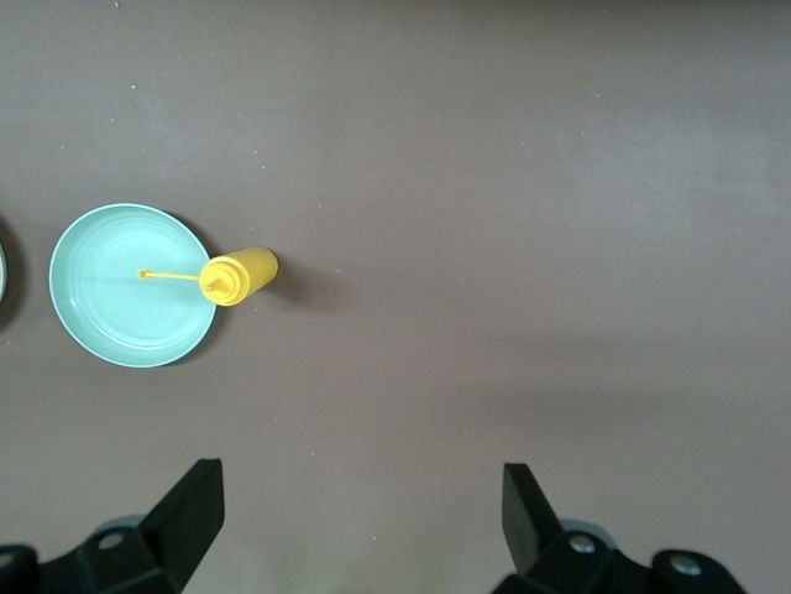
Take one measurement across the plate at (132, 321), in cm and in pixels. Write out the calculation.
True size ≈ 19.7 cm
Opposite edges: (118, 204), (143, 366)
Apparent size = √((143 − 118)² + (366 − 204)²) = 164 px
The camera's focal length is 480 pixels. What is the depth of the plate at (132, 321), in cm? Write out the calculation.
Depth = focal length × true size ÷ apparent size = 480 × 19.7 ÷ 164 = 57.7 cm
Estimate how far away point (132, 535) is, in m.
0.11
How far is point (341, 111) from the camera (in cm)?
56.1
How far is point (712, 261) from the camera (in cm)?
60.2
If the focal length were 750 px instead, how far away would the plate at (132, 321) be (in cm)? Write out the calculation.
Depth = focal length × true size ÷ apparent size = 750 × 19.7 ÷ 164 = 90.1 cm
